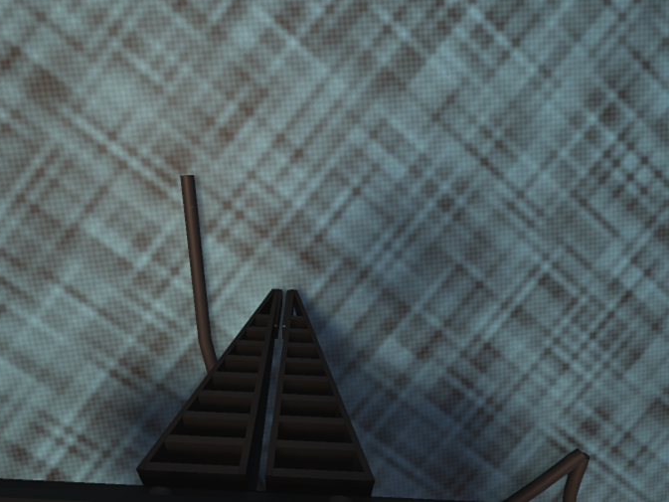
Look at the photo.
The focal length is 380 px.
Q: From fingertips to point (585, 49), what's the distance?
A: My estimate: 0.145 m.
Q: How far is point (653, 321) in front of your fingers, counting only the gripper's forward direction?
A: 0.012 m more.
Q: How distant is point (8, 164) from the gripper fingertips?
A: 0.105 m from the fingertips.
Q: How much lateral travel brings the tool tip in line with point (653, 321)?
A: 0.153 m to the right.
